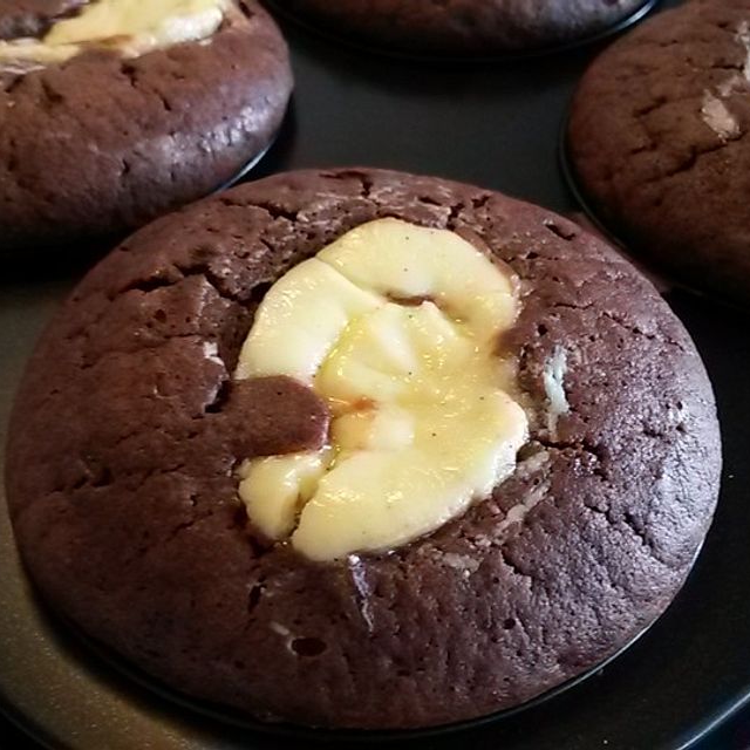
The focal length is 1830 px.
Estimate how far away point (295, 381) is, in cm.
20.6
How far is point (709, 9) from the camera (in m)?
0.271
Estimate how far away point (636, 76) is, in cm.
26.1
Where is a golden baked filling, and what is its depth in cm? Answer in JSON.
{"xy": [387, 388], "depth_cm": 20.7}
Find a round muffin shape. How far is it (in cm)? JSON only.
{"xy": [411, 602], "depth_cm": 19.4}
